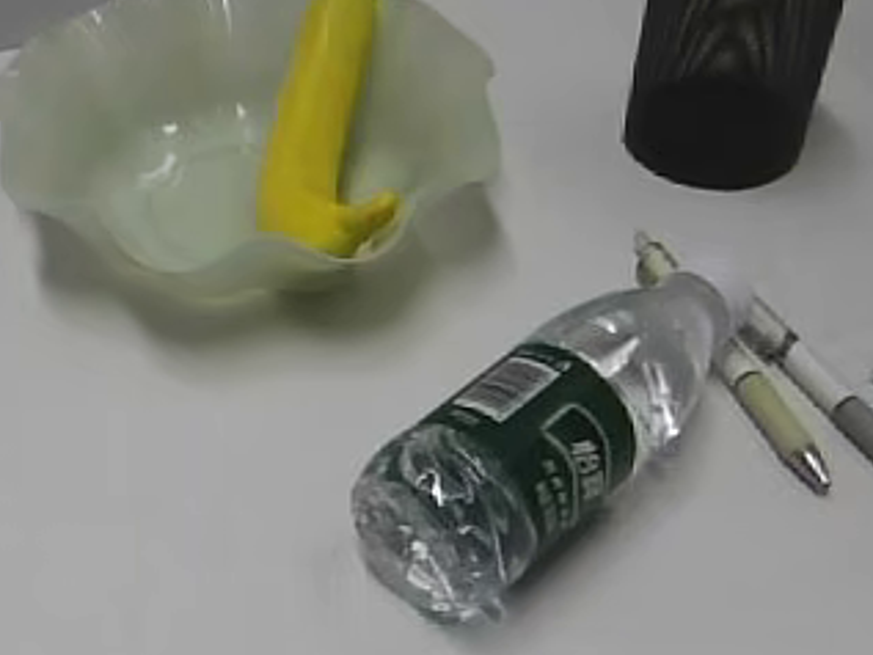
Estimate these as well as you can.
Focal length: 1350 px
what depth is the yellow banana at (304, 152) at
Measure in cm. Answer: Approximately 55.3 cm
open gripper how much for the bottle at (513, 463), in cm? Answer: Approximately 5.6 cm
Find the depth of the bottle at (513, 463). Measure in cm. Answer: Approximately 40.9 cm
